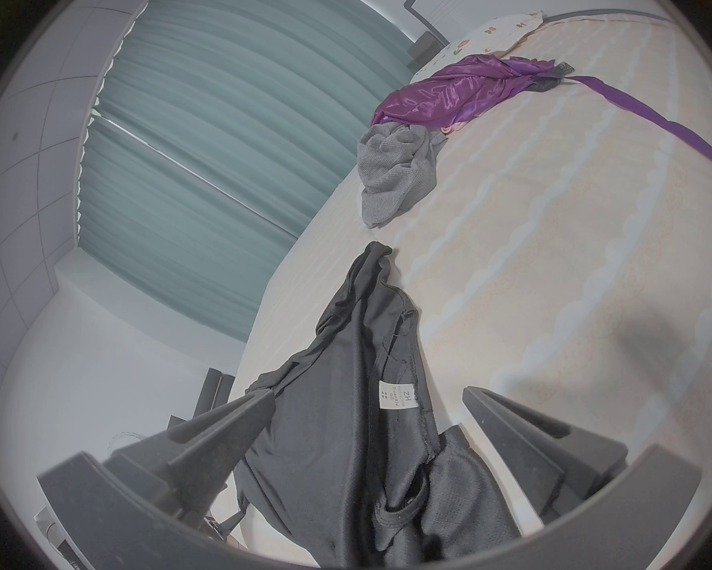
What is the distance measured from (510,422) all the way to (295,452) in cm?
28.6

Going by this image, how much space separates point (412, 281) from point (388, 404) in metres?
0.14

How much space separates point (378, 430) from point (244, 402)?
0.404 ft

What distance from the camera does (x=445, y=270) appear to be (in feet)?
0.64

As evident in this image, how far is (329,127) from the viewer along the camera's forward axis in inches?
47.41

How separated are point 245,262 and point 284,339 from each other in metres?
1.54

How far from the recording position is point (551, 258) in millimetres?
112

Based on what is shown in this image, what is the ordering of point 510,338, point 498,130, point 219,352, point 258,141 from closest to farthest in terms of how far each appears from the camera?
point 510,338 < point 498,130 < point 258,141 < point 219,352

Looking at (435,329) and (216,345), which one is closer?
(435,329)

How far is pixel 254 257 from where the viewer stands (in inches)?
68.28

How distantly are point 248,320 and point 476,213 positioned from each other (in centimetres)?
245.0

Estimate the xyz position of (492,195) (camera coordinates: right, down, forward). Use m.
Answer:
(0.144, -0.096, 0.184)

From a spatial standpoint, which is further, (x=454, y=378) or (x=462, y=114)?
(x=462, y=114)

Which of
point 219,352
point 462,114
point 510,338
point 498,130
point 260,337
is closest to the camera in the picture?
point 510,338

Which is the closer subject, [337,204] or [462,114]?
[462,114]

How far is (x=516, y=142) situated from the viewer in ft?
0.60

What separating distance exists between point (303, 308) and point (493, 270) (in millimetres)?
420

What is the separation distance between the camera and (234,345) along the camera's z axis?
2.27 m

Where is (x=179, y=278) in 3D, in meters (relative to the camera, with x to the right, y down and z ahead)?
(-1.816, -0.081, 1.743)

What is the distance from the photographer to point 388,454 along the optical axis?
13.1cm

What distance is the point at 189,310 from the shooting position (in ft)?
6.52

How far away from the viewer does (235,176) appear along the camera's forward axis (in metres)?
1.31

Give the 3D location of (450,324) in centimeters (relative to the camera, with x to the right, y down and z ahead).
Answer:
(7.9, 3.3, 16.1)
